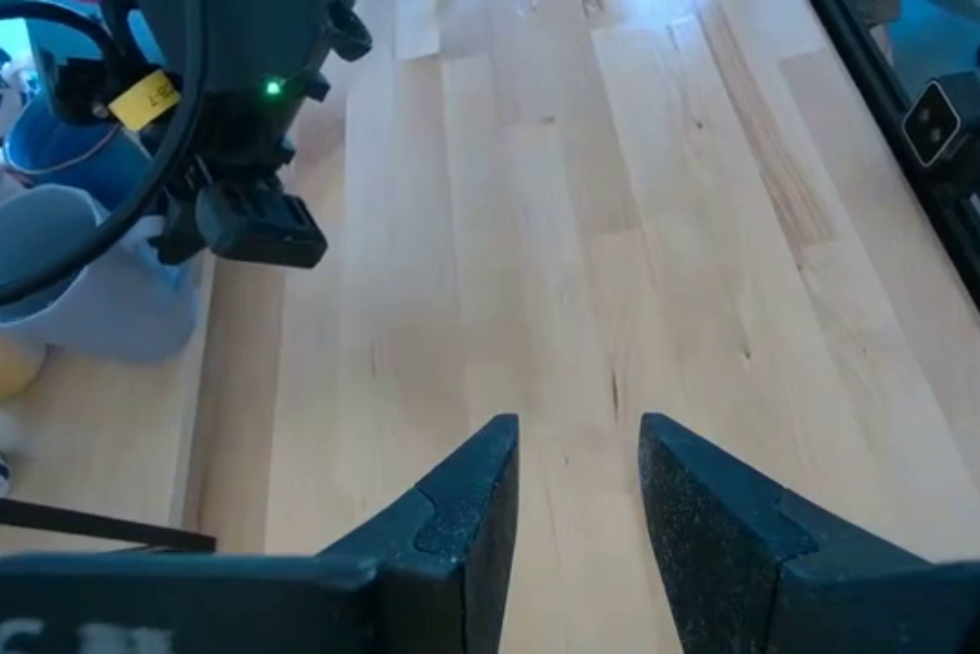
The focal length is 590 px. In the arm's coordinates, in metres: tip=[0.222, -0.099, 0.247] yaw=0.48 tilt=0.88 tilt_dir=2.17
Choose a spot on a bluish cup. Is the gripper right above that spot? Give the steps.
Bluish cup: pixel (88, 157)
Where the gripper would land: (606, 592)
Gap right in the picture ≈ -0.289 m
Gap up in the picture ≈ 0.227 m
Picture right, in the arm's axes = (cos(yaw), sin(yaw)) = (cos(0.48), sin(0.48)) = (0.887, 0.462)
Picture up, in the arm's axes = (-sin(yaw), cos(yaw)) = (-0.462, 0.887)
Move = gap right · picture right + gap up · picture up = -0.289 · (0.887, 0.462) + 0.227 · (-0.462, 0.887) = (-0.361, 0.068) m
Goal = tip + move = (0.222, -0.099) + (-0.361, 0.068) = (-0.139, -0.031) m
Distance to move = √((-0.361)² + 0.068²) = 0.367 m
Lined up (within 0.02 m)? 0.367 ≥ 0.02, so no
